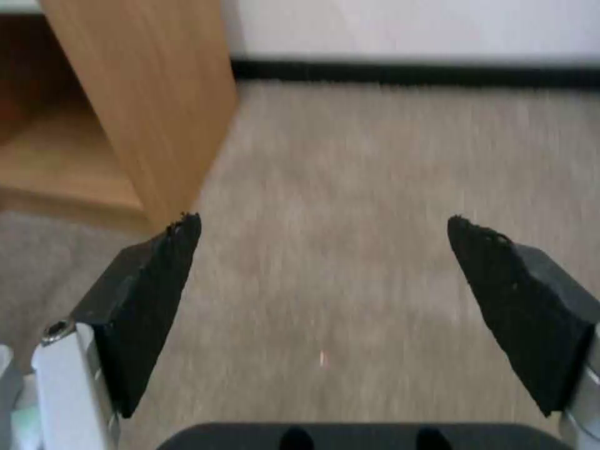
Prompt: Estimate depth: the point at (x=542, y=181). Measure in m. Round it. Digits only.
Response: 0.48

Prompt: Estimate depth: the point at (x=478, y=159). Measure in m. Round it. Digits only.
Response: 0.52

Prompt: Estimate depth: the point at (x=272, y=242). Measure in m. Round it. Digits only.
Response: 0.48

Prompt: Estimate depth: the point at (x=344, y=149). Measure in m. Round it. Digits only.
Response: 0.57

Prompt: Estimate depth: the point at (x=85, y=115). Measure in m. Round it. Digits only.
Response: 0.60

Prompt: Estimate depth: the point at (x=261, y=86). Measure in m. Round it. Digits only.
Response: 0.73

